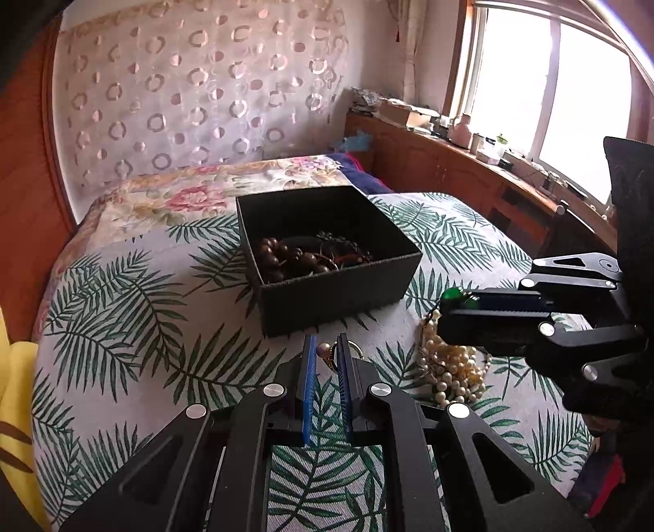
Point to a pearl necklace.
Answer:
(451, 368)

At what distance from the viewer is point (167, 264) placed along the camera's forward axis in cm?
22.5

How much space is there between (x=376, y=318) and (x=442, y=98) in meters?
2.093

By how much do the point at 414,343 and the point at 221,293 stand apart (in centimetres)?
17.0

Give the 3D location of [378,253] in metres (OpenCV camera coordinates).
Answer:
(0.050, -0.024, 0.238)

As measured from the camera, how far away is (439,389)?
0.509 feet

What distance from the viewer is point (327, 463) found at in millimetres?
121

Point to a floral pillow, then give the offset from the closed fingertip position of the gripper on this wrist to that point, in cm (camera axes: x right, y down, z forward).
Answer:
(196, 192), offset (-56.9, -41.1, 81.8)

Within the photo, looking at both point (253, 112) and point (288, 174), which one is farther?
point (253, 112)

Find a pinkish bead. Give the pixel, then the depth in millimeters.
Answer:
(327,352), 130 millimeters

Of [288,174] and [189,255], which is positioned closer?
[189,255]

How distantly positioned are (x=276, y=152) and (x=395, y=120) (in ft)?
3.257

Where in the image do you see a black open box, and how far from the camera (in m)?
(339, 282), 0.167 m

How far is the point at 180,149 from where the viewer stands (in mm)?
1478

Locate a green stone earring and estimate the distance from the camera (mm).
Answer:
(453, 294), 107 mm

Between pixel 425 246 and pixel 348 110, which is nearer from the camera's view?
pixel 425 246

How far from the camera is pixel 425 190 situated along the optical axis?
1.473m

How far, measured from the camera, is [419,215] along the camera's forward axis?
0.360 meters

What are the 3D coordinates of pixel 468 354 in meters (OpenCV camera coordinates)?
(0.108, 0.058, 0.164)

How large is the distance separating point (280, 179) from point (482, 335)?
1148mm

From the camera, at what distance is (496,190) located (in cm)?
104.5

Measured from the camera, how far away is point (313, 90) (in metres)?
1.609
